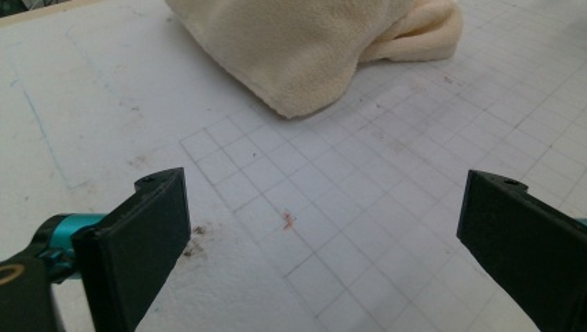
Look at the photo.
Could you tell me how far apart the point at <393, 72> and the point at <334, 61> really are?
75mm.
Could you tell me how far apart the point at <512, 134> and the point at <465, 293> really are?
133mm.
Could you tell me how far apart the point at <39, 47> and the point at <31, 183> really are?
175mm.
In this picture, how far from the camera is the point at <39, 47>?
283mm.
Which lies at the greater depth: the point at <31, 183> or the point at <533, 29>?
The point at <533, 29>.
Estimate the distance between the camera and the point at <465, 293>.
146mm.
